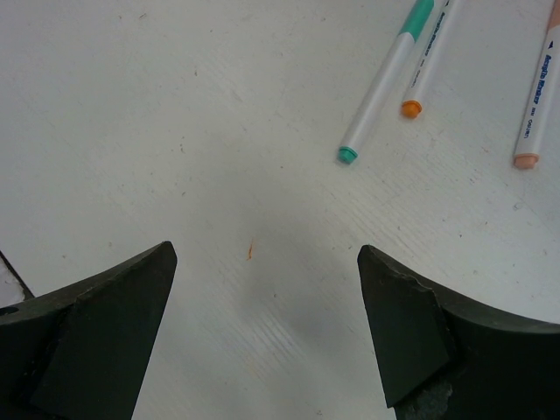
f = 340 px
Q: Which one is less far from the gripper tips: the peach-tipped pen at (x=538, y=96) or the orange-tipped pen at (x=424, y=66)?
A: The orange-tipped pen
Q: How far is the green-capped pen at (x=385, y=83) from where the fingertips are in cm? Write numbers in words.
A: Fifteen centimetres
